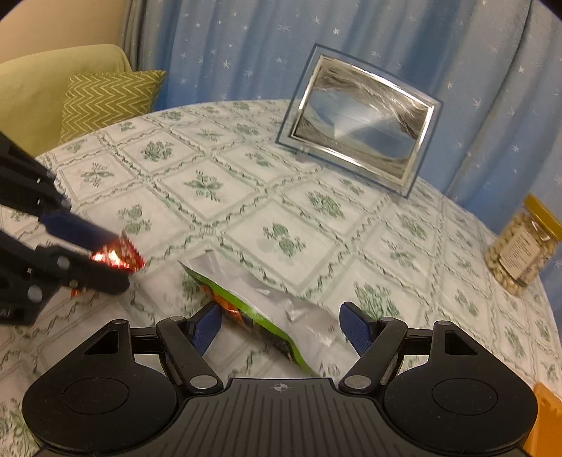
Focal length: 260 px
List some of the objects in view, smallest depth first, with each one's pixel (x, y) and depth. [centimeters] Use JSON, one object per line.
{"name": "silver picture frame", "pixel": [345, 111], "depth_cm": 34.4}
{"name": "green chevron pillow", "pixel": [92, 102], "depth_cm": 61.0}

